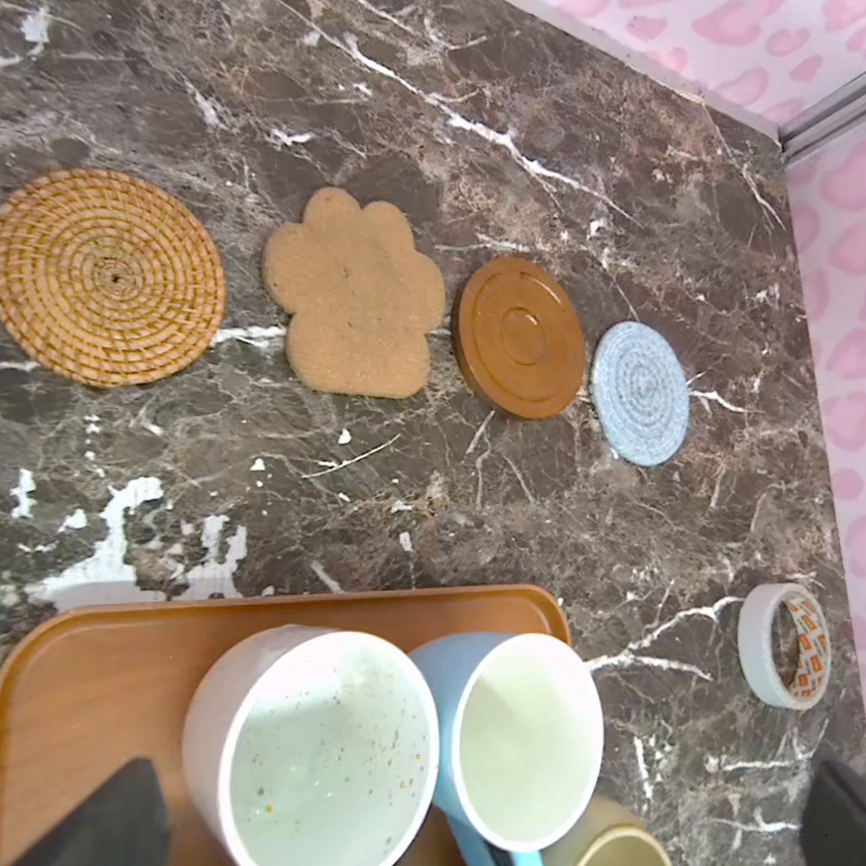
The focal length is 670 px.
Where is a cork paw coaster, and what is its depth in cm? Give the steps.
Position in the image: (354, 280)
Edges: (343, 392), (362, 205)
Size in pixels = √((362 - 343)² + (392 - 205)²) = 188 px
True size ≈ 11.3 cm
Distance from the camera = focal length · true size / size in pixels = 670 · 11.3 / 188 = 40.3 cm
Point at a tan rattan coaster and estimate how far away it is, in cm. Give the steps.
Position in the image: (102, 272)
Edges: (103, 171), (103, 386)
Size in pixels = 386 - 171 = 215 px
True size ≈ 10.6 cm
Distance from the camera = focal length · true size / size in pixels = 670 · 10.6 / 215 = 33.0 cm
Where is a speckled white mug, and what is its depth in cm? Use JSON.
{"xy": [314, 713], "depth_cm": 34.1}
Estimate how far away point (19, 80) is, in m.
0.333
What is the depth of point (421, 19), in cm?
48.6
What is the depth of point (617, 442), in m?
0.502
